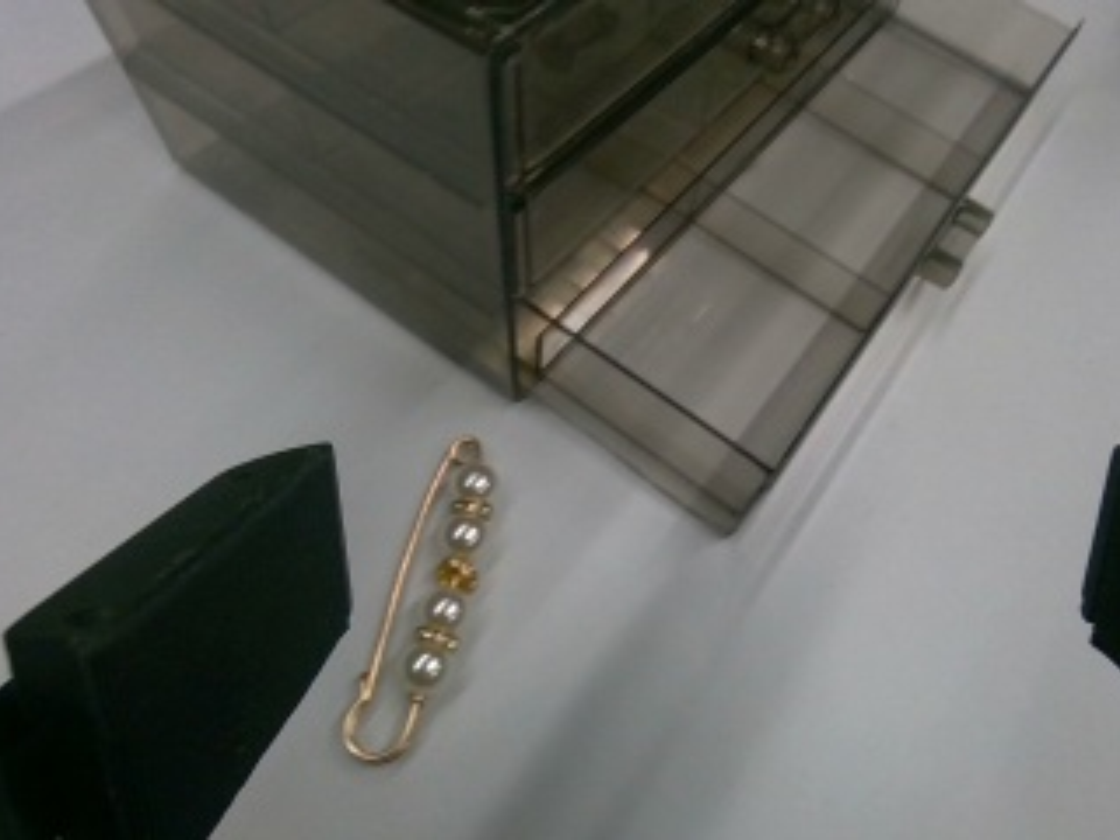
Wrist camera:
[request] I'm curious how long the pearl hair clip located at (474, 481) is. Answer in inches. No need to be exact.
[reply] 3in
